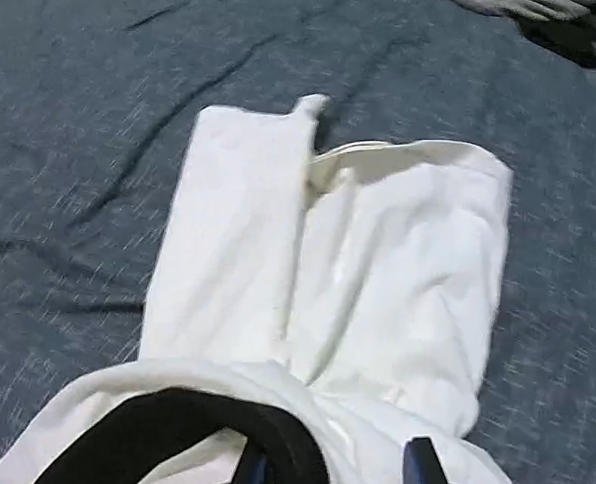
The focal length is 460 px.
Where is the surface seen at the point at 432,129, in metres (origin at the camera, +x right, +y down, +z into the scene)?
(0.106, -0.094, 0.360)

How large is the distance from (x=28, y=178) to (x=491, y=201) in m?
0.33

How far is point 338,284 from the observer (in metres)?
0.25

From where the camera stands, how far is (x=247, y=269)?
24.7cm

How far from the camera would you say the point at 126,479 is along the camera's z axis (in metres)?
0.13

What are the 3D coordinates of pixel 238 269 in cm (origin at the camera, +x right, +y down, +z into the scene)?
(-3.2, 1.4, 24.7)

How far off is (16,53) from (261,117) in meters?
0.32

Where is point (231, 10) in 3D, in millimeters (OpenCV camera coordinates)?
(-78, -264, 473)

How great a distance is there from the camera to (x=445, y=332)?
23.3 centimetres

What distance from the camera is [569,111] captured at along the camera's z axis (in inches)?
16.45

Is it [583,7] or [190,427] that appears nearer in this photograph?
[190,427]

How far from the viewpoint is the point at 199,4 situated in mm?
481

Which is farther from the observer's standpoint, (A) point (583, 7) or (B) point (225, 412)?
(A) point (583, 7)

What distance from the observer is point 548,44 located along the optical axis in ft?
1.69

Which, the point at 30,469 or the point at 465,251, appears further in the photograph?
the point at 465,251

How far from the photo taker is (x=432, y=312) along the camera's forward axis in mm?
240

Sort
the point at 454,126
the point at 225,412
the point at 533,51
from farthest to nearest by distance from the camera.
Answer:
1. the point at 533,51
2. the point at 454,126
3. the point at 225,412

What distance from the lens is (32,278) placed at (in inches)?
10.08

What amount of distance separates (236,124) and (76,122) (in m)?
0.14

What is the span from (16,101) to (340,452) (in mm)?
413

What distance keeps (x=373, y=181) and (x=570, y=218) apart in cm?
16.4

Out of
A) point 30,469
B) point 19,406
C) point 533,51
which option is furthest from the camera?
point 533,51

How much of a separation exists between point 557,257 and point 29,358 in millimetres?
341
